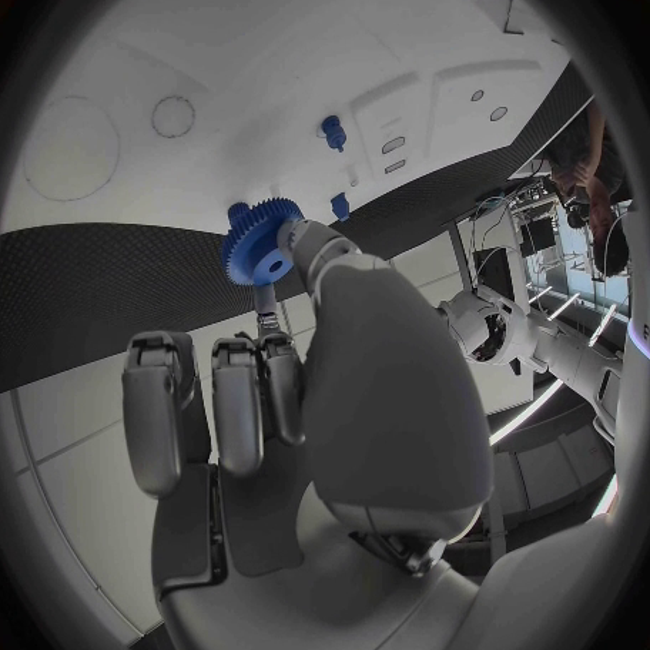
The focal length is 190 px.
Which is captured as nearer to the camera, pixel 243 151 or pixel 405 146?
pixel 243 151

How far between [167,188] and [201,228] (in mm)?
68

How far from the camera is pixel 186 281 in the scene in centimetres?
26.4

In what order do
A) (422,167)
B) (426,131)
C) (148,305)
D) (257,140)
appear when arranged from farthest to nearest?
1. (148,305)
2. (422,167)
3. (426,131)
4. (257,140)

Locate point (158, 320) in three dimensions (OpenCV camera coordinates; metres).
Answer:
(-0.384, -0.007, 0.345)

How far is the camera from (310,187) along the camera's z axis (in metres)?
0.187

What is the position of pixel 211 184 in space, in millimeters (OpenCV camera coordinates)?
(-89, -89, 121)

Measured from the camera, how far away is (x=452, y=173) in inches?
9.89

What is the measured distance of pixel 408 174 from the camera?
21.6 centimetres

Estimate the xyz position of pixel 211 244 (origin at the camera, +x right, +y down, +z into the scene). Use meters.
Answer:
(-0.144, -0.082, 0.211)

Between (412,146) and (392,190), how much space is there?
0.106 metres

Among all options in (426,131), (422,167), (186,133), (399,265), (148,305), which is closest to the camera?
(186,133)

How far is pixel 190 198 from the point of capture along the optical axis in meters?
0.121

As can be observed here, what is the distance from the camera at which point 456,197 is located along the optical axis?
0.391 meters

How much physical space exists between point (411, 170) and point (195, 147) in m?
0.242

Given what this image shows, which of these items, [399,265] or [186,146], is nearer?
[186,146]

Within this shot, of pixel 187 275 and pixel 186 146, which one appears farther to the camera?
pixel 187 275

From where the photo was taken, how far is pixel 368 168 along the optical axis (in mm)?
185

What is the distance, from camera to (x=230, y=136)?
0.091 m

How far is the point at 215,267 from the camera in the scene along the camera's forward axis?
0.276m

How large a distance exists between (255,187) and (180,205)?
6.8 centimetres

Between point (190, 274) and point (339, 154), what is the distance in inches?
10.04

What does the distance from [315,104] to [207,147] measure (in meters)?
0.074
